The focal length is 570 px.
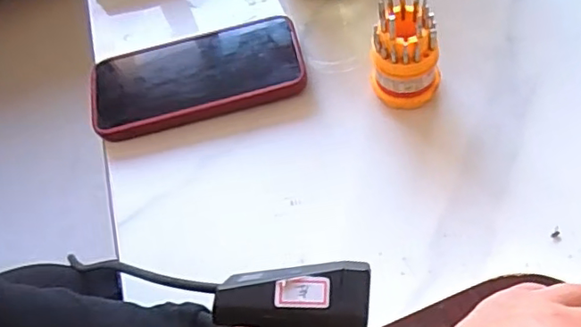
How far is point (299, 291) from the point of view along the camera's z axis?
25.5cm

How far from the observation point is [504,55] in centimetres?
43.1

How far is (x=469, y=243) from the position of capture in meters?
0.356

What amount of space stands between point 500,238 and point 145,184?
0.254 m

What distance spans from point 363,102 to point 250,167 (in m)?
0.099

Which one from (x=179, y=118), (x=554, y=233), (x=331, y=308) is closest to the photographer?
(x=331, y=308)

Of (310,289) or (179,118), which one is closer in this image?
(310,289)

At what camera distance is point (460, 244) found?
1.172 feet

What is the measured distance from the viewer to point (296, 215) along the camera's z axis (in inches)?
15.47

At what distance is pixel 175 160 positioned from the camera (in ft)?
1.462

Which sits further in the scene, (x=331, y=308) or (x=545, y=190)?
(x=545, y=190)

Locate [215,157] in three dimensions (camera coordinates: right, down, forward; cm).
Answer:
(-5.2, -0.3, 43.9)

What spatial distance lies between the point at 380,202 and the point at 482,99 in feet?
0.370

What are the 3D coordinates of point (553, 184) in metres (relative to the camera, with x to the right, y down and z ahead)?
(0.180, 0.015, 0.365)

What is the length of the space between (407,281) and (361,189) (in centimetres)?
7.4

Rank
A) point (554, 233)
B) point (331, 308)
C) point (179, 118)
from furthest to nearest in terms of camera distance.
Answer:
point (179, 118) → point (554, 233) → point (331, 308)

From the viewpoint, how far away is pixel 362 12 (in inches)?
19.33

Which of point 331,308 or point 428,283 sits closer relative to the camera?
point 331,308

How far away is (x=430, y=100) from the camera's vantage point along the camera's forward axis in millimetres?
418

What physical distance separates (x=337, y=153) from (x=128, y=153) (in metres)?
0.159

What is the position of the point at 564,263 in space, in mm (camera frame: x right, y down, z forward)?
(174, 64, 336)

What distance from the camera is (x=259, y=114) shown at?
44.7 cm

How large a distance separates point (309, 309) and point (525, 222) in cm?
18.0
